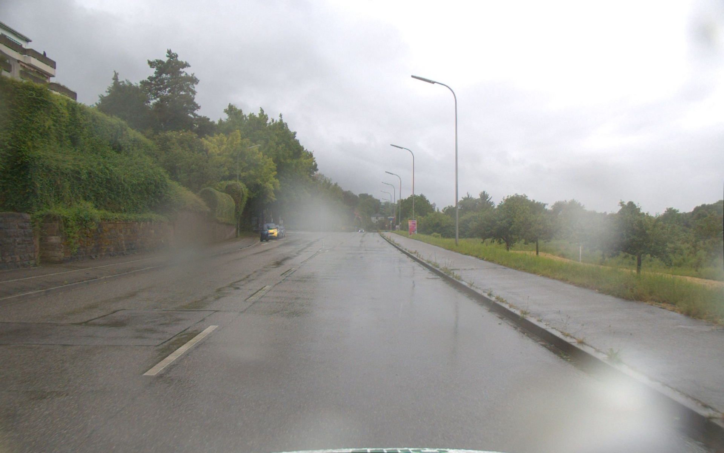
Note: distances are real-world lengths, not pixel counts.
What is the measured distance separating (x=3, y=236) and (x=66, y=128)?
7.46 meters

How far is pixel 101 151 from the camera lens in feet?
84.7

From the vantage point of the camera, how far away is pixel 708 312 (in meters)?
8.93

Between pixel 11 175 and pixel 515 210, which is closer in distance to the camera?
pixel 11 175

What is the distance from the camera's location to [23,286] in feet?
42.7

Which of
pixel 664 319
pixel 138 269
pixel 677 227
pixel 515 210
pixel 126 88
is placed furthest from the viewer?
pixel 515 210

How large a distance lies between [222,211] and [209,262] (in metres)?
22.7

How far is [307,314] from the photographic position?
1034cm

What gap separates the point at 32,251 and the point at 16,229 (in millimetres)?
864

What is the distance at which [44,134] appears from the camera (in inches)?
819

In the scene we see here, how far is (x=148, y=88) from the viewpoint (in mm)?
69840

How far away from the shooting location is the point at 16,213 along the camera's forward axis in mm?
19752

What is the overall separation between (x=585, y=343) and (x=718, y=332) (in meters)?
1.73

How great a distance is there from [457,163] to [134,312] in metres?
24.4

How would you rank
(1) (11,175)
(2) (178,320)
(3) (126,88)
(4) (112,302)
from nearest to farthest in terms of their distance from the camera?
(2) (178,320)
(4) (112,302)
(1) (11,175)
(3) (126,88)

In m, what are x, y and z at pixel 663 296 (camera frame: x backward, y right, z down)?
(-10.90, 5.28, 1.26)

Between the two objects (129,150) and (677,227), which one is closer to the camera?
(129,150)

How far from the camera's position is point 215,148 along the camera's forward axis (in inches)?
2526

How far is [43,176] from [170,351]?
1578cm

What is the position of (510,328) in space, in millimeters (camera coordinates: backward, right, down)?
(-9282, 2177, 1537)

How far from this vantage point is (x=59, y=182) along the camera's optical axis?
2107 centimetres

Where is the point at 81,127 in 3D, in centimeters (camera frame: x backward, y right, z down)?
(-2353, -1106, -349)
